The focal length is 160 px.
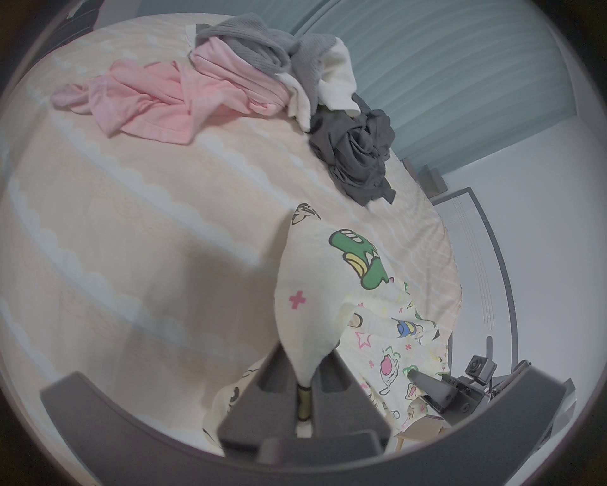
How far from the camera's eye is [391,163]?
731 mm

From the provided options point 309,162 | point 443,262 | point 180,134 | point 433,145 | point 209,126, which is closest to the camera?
point 180,134

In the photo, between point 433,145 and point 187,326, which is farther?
point 433,145

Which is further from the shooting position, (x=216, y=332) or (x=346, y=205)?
(x=346, y=205)

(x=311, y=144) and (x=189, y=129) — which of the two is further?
(x=311, y=144)

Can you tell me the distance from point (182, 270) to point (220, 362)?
0.236ft

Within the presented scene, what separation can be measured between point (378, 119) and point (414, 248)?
1.322ft

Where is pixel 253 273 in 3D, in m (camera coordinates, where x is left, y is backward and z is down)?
(0.041, -0.135, 0.026)

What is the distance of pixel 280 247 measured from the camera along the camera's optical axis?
0.160 meters

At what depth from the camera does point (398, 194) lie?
1.863 feet

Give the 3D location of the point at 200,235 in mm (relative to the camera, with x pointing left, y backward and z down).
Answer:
(79, -114, -5)

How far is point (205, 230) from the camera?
0.386 feet

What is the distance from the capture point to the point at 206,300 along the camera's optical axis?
10.5 cm

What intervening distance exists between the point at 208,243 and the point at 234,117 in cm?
16.0

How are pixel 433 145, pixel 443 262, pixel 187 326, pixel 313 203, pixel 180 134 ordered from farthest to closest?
pixel 433 145, pixel 443 262, pixel 313 203, pixel 180 134, pixel 187 326

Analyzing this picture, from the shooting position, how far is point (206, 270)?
0.111m

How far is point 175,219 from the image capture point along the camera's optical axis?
10.4 centimetres

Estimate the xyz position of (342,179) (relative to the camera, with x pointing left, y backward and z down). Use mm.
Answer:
(-64, -250, -102)

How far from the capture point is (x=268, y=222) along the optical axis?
0.158m

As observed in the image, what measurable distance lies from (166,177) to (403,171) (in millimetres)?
1231

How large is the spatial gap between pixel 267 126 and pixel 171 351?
0.886ft

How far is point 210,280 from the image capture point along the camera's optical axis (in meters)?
0.111
